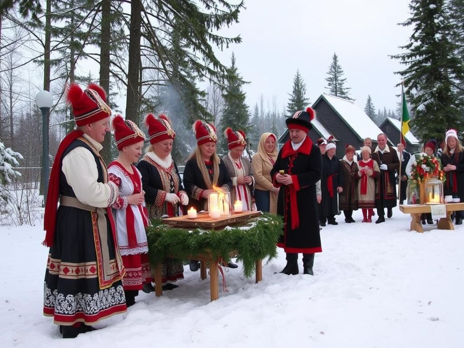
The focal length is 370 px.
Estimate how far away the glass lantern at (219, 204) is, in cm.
435.9
